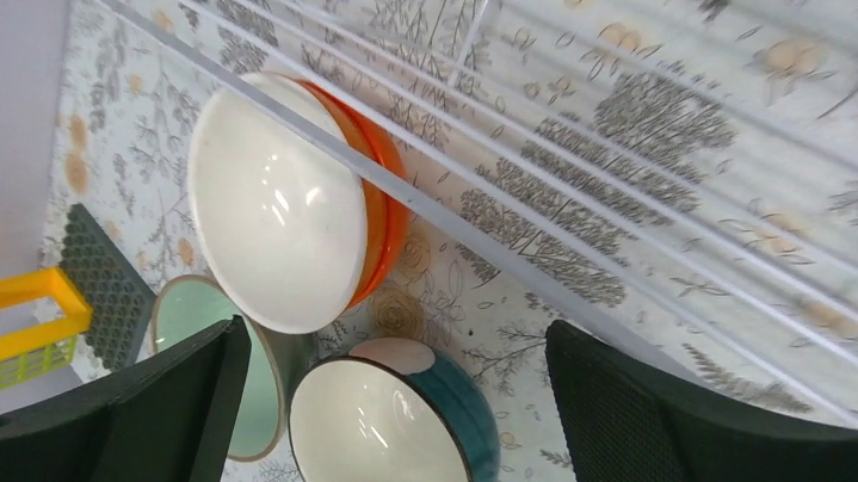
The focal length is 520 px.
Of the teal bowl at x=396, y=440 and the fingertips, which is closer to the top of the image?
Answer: The fingertips are nearer the top of the image than the teal bowl at x=396, y=440.
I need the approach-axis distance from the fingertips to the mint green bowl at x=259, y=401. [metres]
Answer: Around 0.062 m forward.
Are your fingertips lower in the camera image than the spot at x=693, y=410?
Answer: No.
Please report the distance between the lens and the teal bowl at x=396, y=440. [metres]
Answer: Estimated at 0.320 m.
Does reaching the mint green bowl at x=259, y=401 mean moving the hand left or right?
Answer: The mint green bowl at x=259, y=401? left.
